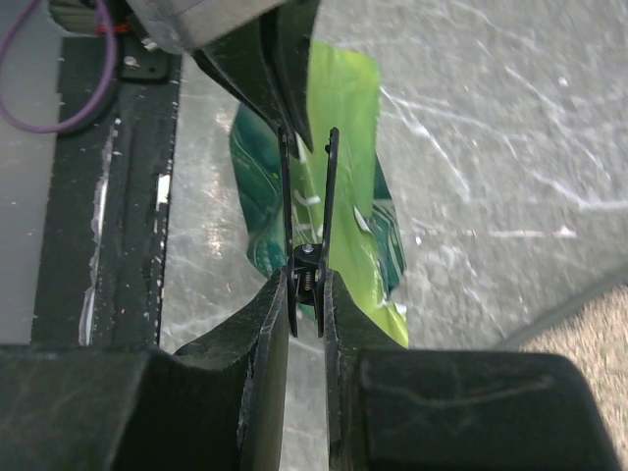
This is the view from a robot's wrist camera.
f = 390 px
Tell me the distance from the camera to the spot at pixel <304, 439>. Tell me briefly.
The camera is 14.2 inches from the spot at pixel <304, 439>.

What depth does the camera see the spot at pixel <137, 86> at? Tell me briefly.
About 16.1 inches.

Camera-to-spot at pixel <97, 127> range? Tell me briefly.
Roughly 15.6 inches.

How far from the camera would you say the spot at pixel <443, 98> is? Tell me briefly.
16.9 inches from the camera.

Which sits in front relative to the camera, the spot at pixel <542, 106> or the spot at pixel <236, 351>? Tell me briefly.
Closer: the spot at pixel <236, 351>

